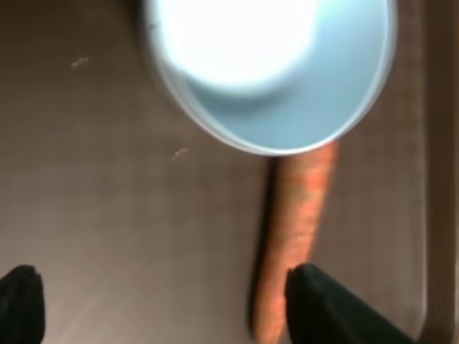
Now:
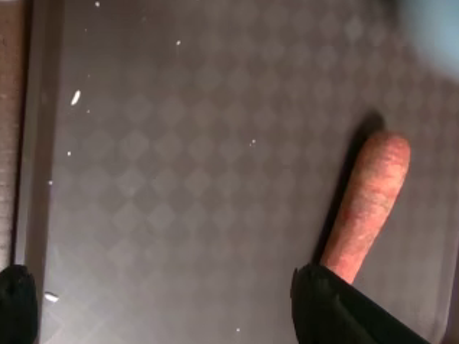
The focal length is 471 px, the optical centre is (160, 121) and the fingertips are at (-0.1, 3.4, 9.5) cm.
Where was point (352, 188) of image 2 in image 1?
[281, 186]
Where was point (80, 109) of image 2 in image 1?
out of view
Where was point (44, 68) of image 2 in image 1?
out of view
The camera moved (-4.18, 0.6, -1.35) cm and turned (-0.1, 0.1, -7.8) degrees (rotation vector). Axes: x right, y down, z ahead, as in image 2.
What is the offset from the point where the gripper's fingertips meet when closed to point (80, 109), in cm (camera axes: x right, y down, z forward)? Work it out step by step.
Same point in image 1: out of view, so can't triangulate
Estimated depth ≈ 21.4 cm
Right of the camera = (x - centre x) * depth / focal length = (80 - 160) * 21.4 / 471 = -3.6 cm
Down from the camera = (y - centre y) * depth / focal length = (109 - 121) * 21.4 / 471 = -0.5 cm
Offset = (right, down, depth) - fingertips = (-3.6, -0.5, 21.4) - (-0.1, 3.4, 9.5) = (-3.5, -3.9, 11.9) cm
Would the fingertips close on that exact spot? no
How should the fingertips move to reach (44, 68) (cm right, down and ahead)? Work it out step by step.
Same point in image 1: out of view, so can't triangulate
Estimated depth ≈ 20.7 cm
Right of the camera = (x - centre x) * depth / focal length = (44 - 160) * 20.7 / 471 = -5.1 cm
Down from the camera = (y - centre y) * depth / focal length = (68 - 121) * 20.7 / 471 = -2.3 cm
Offset = (right, down, depth) - fingertips = (-5.1, -2.3, 20.7) - (-0.1, 3.4, 9.5) = (-5.0, -5.7, 11.2) cm
Would the fingertips close on that exact spot? no
